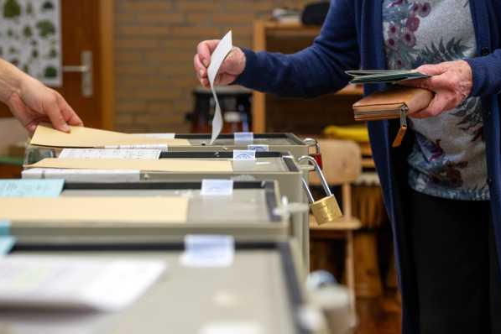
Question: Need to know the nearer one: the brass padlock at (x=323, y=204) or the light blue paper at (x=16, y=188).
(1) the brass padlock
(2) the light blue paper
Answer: 2

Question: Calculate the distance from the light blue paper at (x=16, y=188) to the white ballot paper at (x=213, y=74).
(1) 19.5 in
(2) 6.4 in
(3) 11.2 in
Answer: 1

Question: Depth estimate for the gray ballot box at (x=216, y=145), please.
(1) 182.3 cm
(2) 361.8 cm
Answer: 1

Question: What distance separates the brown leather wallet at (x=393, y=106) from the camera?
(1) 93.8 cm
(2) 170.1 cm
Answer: 2

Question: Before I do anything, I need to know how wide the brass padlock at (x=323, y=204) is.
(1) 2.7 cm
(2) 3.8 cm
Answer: 2

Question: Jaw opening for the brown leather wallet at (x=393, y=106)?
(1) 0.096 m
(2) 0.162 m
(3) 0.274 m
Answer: 1

